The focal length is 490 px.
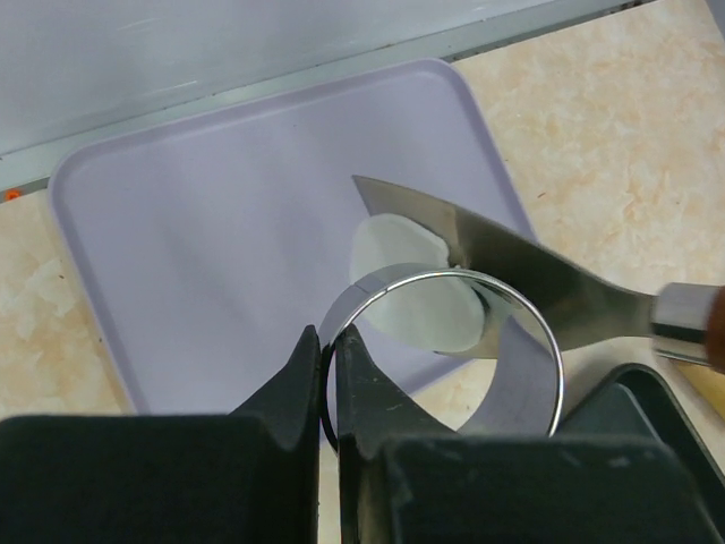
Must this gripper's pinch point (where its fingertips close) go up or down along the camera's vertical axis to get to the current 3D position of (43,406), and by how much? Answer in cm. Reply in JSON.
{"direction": "down", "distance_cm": 5.5}

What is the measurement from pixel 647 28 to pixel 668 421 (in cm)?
37.6

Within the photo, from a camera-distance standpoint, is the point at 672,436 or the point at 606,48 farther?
the point at 606,48

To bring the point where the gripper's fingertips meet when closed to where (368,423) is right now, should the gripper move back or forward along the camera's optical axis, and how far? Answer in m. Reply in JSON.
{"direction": "back", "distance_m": 0.066}

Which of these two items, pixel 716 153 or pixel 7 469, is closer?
pixel 7 469

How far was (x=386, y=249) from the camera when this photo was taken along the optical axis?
171 millimetres

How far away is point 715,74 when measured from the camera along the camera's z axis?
0.527 m

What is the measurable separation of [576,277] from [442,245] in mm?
44

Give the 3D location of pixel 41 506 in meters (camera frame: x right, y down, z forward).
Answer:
(-0.020, 0.015, 0.029)

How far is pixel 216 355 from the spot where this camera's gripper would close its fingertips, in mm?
168

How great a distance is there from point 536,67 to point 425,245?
34.3cm

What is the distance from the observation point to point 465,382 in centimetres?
35.6

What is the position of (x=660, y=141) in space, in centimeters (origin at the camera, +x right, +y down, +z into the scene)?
(28.2, -12.4, 47.9)

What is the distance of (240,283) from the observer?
0.306 metres

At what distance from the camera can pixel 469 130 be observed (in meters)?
0.392

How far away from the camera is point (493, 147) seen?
1.270 ft

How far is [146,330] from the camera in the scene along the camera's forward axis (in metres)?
0.280

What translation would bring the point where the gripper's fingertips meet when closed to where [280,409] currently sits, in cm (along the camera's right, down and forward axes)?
(-0.6, 0.5, -6.3)

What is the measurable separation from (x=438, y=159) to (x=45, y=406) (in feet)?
1.005

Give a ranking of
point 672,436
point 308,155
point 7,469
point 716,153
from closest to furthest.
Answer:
point 7,469
point 308,155
point 672,436
point 716,153

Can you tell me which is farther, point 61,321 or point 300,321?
point 300,321

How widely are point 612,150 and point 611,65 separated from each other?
0.288ft

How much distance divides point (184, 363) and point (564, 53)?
41.7 centimetres

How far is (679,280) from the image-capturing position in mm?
455

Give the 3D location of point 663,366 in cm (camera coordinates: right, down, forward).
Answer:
(25.5, 8.1, 42.9)

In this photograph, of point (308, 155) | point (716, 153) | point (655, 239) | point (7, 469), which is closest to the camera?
point (7, 469)

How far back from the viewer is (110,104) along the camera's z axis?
0.295 meters
